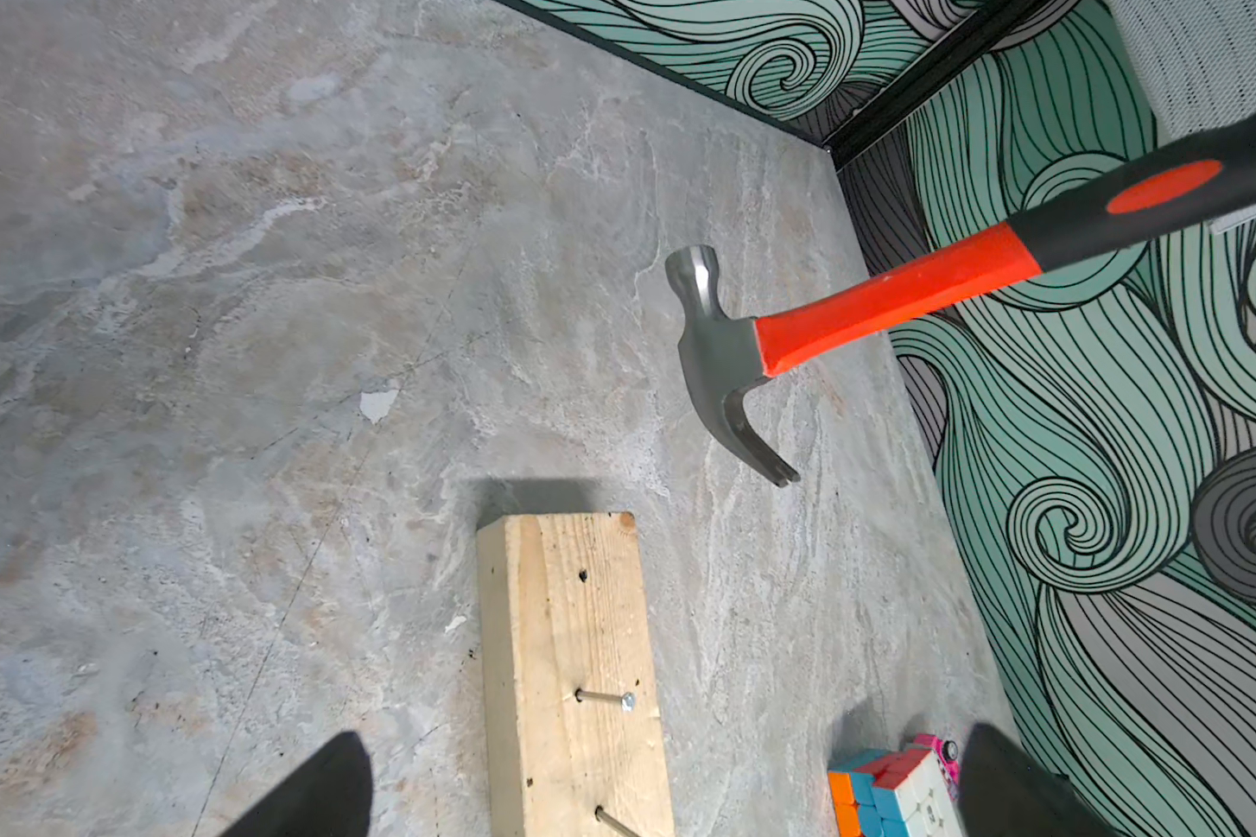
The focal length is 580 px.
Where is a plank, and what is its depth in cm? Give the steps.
Pixel: (562, 592)
Edges: (486, 725), (660, 716)
Size in the image = sqrt((660 - 486)**2 + (725 - 716)**2) = 174 px
Actual size ~ 8.4 cm
Depth = focal length * actual size / size in the image = 580 * 8.4 / 174 = 28.0 cm
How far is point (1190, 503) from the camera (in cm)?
52.7
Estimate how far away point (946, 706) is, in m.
0.51
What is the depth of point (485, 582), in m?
0.29
